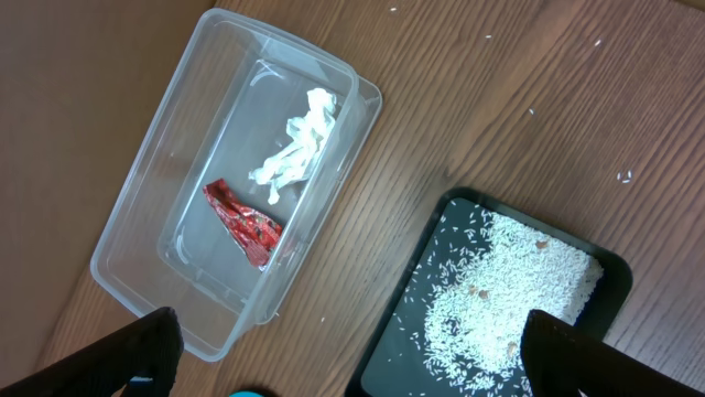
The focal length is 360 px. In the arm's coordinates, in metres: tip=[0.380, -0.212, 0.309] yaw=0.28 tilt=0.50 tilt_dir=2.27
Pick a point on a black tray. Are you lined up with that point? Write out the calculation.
Black tray: at (613, 287)
Spot straight below the gripper: (411, 234)
Offset right in the image ≈ 0.195 m
Offset up in the image ≈ -0.045 m
Image right, in the arm's axes = (cos(yaw), sin(yaw)) = (cos(0.28), sin(0.28)) = (0.961, 0.276)
Image up, in the arm's axes = (-sin(yaw), cos(yaw)) = (-0.276, 0.961)
Move = offset right × image right + offset up × image up = 0.195 × (0.961, 0.276) + (-0.045) × (-0.276, 0.961) = (0.200, 0.011) m
Target = tip + move = (0.380, -0.212) + (0.200, 0.011) = (0.580, -0.201) m
Distance to move = √(0.200² + 0.011²) = 0.200 m
Lined up (within 0.02 m)? 0.200 ≥ 0.02, so no
